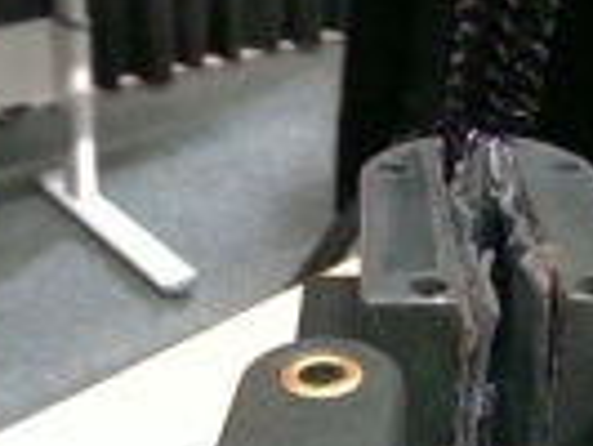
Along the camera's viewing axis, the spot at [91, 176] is 1.9 m out.
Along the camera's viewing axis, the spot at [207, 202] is 2.0 m out.
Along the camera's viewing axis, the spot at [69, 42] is 1.8 m out.
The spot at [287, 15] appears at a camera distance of 2.7 m.
